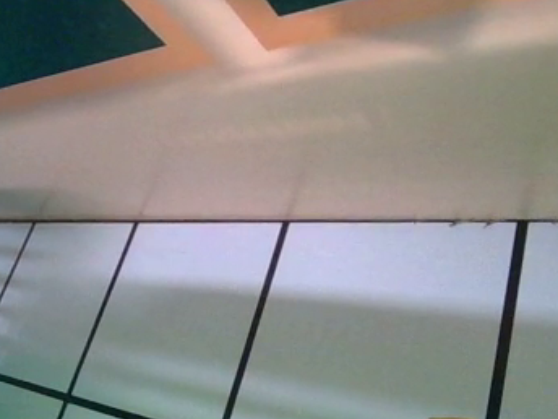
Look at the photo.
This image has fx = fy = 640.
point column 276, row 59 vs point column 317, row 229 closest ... Point column 276, row 59.
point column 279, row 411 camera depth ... 242 millimeters.
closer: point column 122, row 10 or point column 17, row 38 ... Point column 122, row 10.
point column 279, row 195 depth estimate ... 267 millimeters.
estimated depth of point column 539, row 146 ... 190 millimeters.
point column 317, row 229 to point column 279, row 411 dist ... 77 millimeters.
